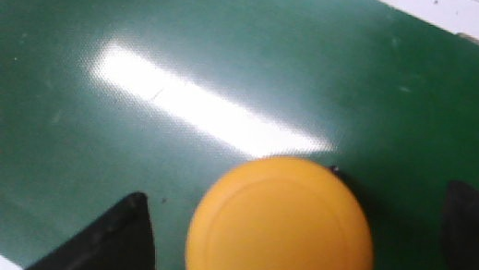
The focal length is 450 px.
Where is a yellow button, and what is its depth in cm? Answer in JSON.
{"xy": [279, 243], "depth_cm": 11.2}
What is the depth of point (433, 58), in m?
0.17
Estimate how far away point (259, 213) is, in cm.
11.4
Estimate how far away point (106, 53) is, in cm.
17.8
